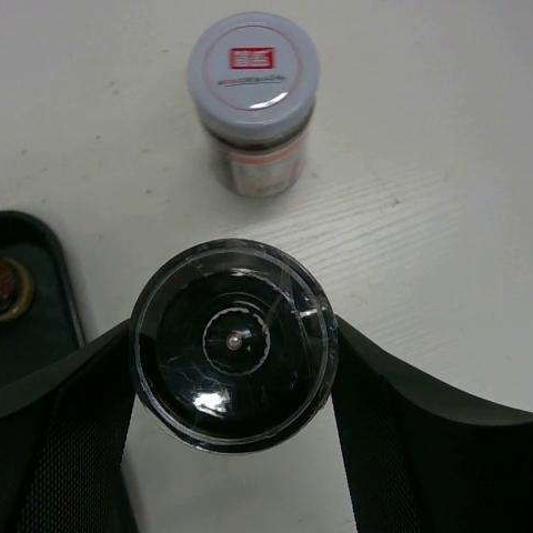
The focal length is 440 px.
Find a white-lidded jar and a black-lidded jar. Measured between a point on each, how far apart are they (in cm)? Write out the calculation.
White-lidded jar: pixel (253, 63), depth ≈ 20.3 cm
Black-lidded jar: pixel (234, 354), depth ≈ 12.5 cm
Gap in the image plane ≈ 12.1 cm
Depth gap = 20.3 - 12.5 = 7.8 cm
Distance = sqrt(gap in the image plane^2 + depth gap^2) = sqrt(12.1^2 + 7.8^2) = 14.4 cm
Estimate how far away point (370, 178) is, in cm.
29.0
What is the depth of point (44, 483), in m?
0.078
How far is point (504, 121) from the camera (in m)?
0.294
